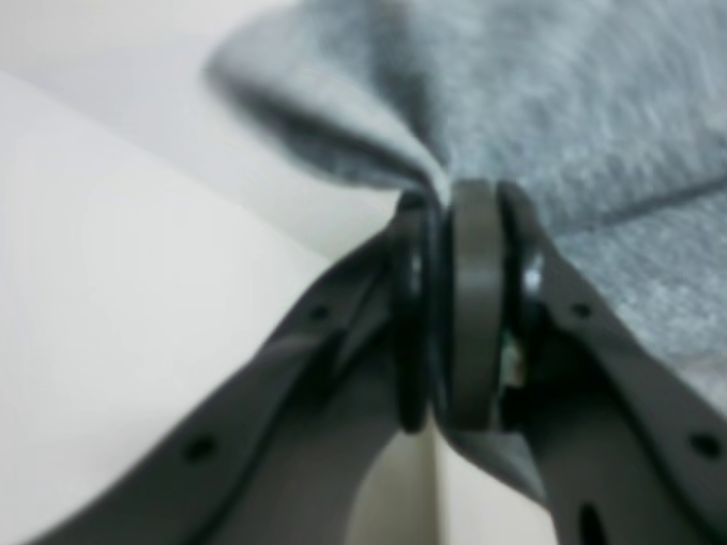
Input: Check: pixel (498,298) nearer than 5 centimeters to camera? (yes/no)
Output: no
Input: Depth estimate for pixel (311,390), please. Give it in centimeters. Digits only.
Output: 7.8
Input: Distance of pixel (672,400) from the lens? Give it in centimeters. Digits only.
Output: 6.4
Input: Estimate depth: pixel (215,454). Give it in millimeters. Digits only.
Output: 66
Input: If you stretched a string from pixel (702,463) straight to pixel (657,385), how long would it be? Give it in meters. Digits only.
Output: 0.013
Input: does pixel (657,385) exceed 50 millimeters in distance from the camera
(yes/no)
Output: yes
